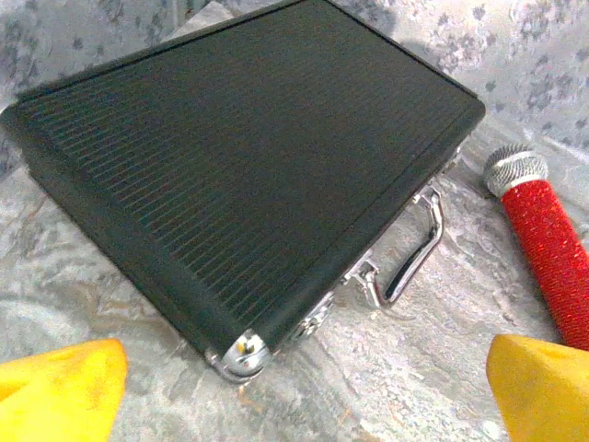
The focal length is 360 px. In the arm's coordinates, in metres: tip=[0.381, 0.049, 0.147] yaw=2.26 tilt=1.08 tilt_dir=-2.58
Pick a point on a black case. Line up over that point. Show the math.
Black case: pixel (239, 175)
Going straight down, the gripper lands at: (250, 421)
Offset right in the image: about -0.022 m
Offset up in the image: about 0.114 m
Image right, in the arm's axes = (cos(yaw), sin(yaw)) = (cos(2.26), sin(2.26)) = (-0.636, 0.772)
Image up, in the arm's axes = (-sin(yaw), cos(yaw)) = (-0.772, -0.636)
Move = offset right * image right + offset up * image up = -0.022 * (-0.636, 0.772) + 0.114 * (-0.772, -0.636) = (-0.074, -0.089) m
Goal = tip + move = (0.381, 0.049) + (-0.074, -0.089) = (0.307, -0.040) m
Length of the move = sqrt((-0.074)^2 + (-0.089)^2) = 0.116 m
Lined up before the move (within 0.02 m)? 0.116 >= 0.02, so no
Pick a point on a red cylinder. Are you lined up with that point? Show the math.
Red cylinder: pixel (544, 248)
Going straight down, the gripper lands at: (250, 421)
Offset right in the image: about 0.214 m
Offset up in the image: about 0.119 m
Image right, in the arm's axes = (cos(yaw), sin(yaw)) = (cos(2.26), sin(2.26)) = (-0.636, 0.772)
Image up, in the arm's axes = (-sin(yaw), cos(yaw)) = (-0.772, -0.636)
Move = offset right * image right + offset up * image up = 0.214 * (-0.636, 0.772) + 0.119 * (-0.772, -0.636) = (-0.228, 0.090) m
Goal = tip + move = (0.381, 0.049) + (-0.228, 0.090) = (0.153, 0.139) m
Length of the move = sqrt((-0.228)^2 + 0.090^2) = 0.245 m
Lined up (within 0.02 m)? 0.245 >= 0.02, so no
